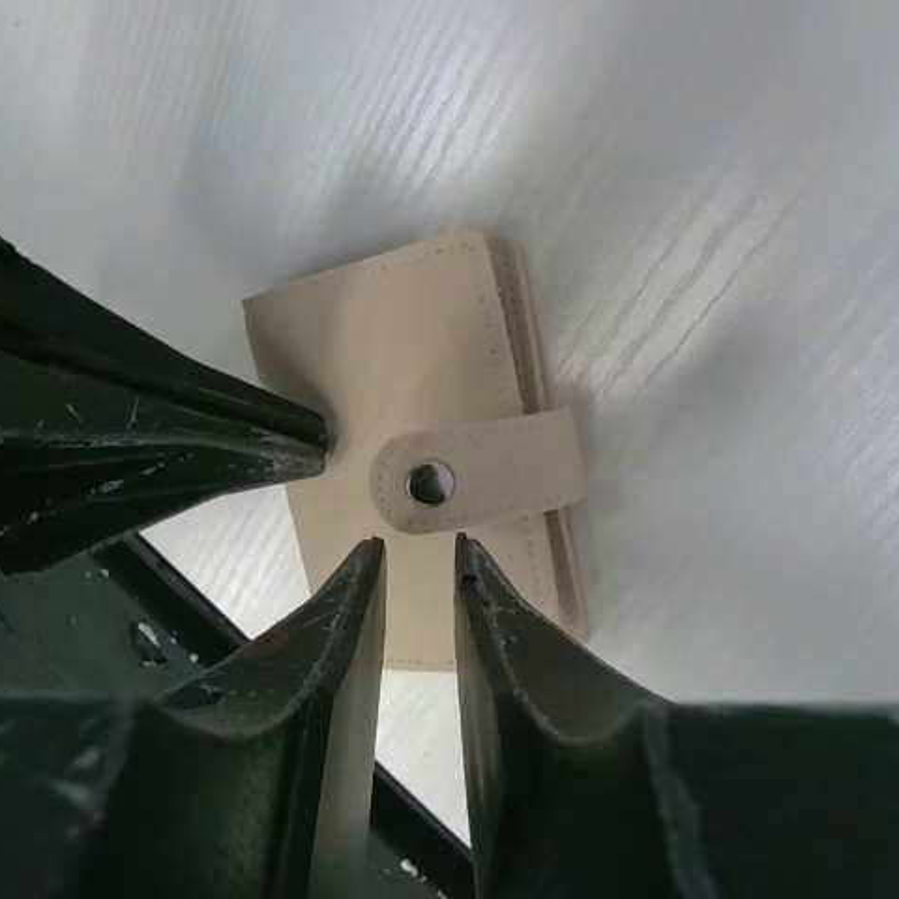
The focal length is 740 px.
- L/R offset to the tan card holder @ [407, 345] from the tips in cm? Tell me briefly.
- Maybe 0.3cm left.
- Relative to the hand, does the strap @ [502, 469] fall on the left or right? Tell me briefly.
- Right for the strap @ [502, 469].
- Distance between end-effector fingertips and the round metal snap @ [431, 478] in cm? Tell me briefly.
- About 1.6cm from the round metal snap @ [431, 478].
